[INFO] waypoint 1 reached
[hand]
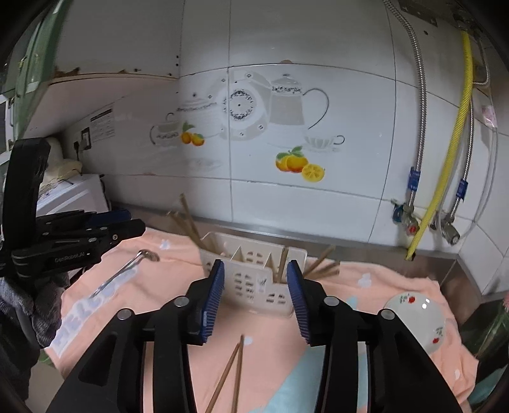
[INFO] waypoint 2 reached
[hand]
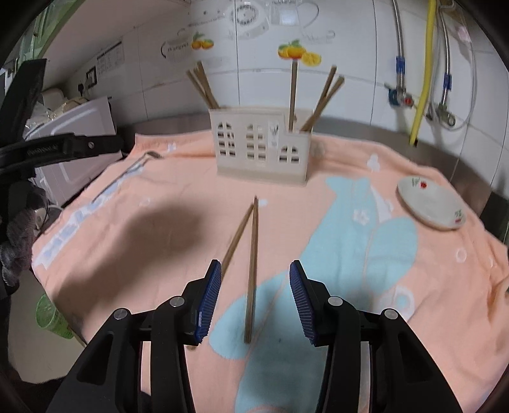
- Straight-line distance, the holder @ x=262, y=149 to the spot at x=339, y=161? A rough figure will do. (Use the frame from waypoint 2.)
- 21 centimeters.
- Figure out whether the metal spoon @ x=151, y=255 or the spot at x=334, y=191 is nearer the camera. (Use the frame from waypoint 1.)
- The spot at x=334, y=191.
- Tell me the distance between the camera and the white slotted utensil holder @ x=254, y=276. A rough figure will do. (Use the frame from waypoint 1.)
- 32 centimeters.
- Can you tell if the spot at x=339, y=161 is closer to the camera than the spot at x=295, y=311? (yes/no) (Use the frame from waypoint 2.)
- No.
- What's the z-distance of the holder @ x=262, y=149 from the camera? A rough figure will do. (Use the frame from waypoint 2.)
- 35 centimeters.
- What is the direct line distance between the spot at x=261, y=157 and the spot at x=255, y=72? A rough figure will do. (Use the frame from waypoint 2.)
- 24 centimeters.
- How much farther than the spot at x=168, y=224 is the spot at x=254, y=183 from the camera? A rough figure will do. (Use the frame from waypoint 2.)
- 9 centimeters.
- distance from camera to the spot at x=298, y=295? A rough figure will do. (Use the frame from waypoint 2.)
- 10 centimeters.
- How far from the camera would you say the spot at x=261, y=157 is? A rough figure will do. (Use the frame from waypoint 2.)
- 36 centimeters.
